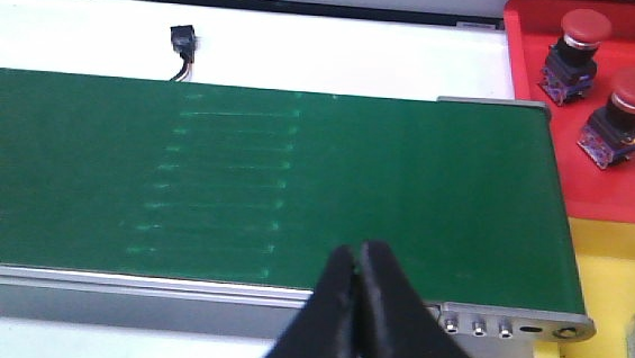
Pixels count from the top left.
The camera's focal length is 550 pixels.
Query: The dark red mushroom-head push button at pixel [570, 69] would end up on which side, right or left, if the picture were turned through 180°?
Result: left
Query: Poking the red button cap at pixel [586, 25] so it moves away from the image's vertical centre line: right or left side?
Result: left
